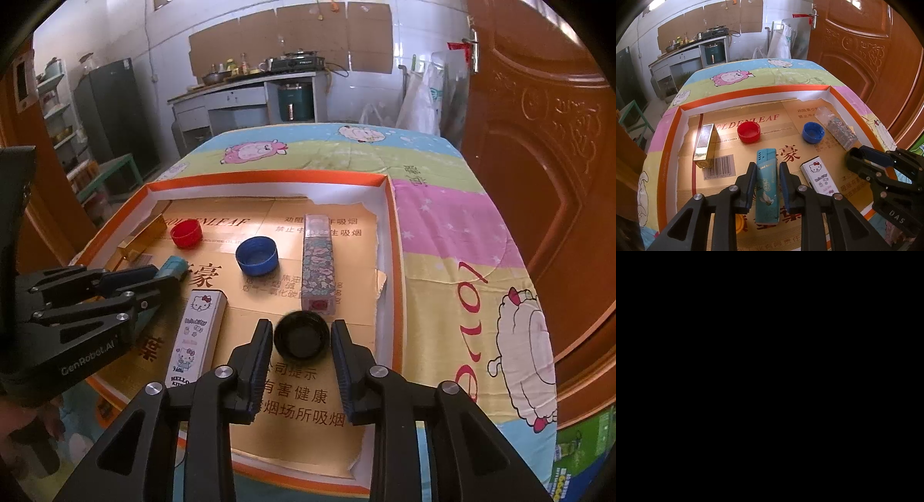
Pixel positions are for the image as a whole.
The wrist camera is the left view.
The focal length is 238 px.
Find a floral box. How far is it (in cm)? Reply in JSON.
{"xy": [318, 263], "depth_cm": 14.5}
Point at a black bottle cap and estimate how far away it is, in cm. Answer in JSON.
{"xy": [303, 335], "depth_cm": 12.3}
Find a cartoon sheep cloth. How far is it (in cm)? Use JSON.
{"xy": [462, 240], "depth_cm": 18.4}
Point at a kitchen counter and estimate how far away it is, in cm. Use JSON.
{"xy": [246, 89], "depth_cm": 125.4}
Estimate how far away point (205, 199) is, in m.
0.261
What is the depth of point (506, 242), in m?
0.178
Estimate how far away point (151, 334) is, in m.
0.144
